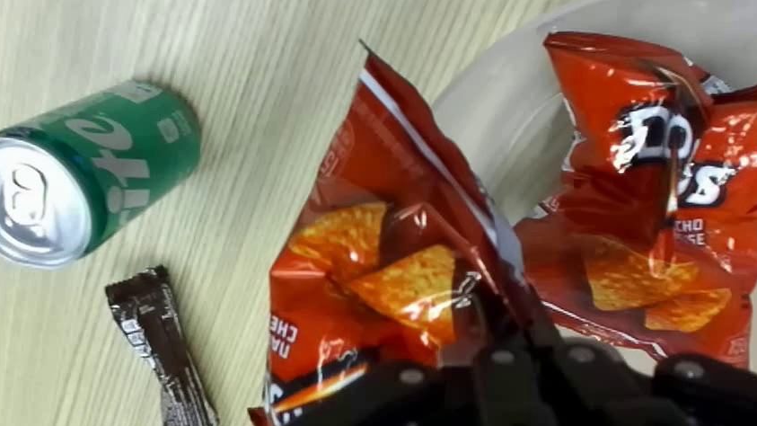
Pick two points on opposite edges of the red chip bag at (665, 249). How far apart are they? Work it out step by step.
True size ≈ 11.9 cm
Edges: (649, 353), (695, 65)
Apparent size = √((695 − 649)² + (353 − 65)²) = 292 px
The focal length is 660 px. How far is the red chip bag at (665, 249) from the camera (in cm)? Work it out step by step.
Distance = focal length × true size / apparent size = 660 × 11.9 / 292 = 26.9 cm
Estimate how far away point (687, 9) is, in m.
0.281
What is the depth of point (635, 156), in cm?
25.9
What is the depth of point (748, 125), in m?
0.250
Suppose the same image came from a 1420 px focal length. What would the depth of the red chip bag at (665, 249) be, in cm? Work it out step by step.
Distance = focal length × true size / apparent size = 1420 × 11.9 / 292 = 57.9 cm
